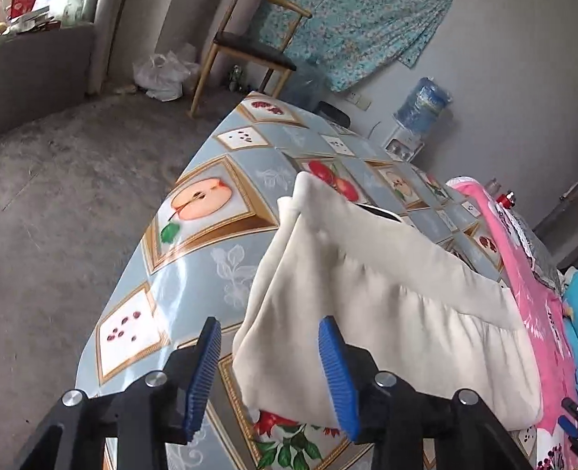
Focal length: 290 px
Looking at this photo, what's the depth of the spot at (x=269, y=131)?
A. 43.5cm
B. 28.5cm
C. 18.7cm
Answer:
A. 43.5cm
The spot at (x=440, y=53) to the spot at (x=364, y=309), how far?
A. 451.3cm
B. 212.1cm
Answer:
B. 212.1cm
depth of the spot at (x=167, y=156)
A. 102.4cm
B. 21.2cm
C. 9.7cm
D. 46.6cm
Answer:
A. 102.4cm
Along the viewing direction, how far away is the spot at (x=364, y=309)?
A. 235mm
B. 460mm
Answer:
A. 235mm
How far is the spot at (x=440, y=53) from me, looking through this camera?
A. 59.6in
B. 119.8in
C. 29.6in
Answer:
A. 59.6in
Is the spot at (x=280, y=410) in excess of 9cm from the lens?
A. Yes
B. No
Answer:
A. Yes
